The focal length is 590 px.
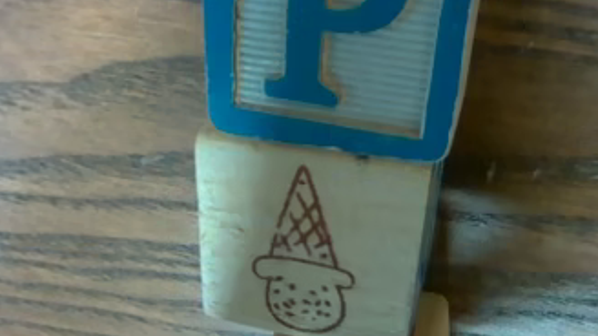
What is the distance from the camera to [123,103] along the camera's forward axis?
114mm

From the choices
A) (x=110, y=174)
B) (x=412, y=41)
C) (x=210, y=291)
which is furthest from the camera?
(x=110, y=174)

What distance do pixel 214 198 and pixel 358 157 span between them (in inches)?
0.83

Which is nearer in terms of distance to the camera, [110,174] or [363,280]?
[363,280]

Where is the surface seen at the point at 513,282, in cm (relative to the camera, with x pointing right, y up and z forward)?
(3.8, -2.0, 10.2)

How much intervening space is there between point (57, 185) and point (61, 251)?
17 mm

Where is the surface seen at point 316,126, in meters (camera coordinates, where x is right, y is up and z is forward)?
(0.002, 0.005, 0.071)

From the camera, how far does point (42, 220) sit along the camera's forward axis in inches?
5.20

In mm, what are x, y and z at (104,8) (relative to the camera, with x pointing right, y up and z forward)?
(-34, 28, 108)

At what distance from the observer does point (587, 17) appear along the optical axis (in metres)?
0.08

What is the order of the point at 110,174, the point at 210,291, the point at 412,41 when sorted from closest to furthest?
the point at 412,41, the point at 210,291, the point at 110,174

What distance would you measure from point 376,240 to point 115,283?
0.08 m

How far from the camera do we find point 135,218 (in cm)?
12.4

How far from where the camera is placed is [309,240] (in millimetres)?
77

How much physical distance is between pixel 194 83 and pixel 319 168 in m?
0.04

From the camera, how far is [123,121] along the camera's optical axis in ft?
0.38

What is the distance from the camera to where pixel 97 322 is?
0.14 m

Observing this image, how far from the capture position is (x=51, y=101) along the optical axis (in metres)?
0.12

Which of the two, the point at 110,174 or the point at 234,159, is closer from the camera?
the point at 234,159

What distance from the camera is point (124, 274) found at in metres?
0.13

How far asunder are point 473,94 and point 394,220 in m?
0.03

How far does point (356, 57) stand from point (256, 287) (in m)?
0.04

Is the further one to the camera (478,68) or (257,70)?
(478,68)
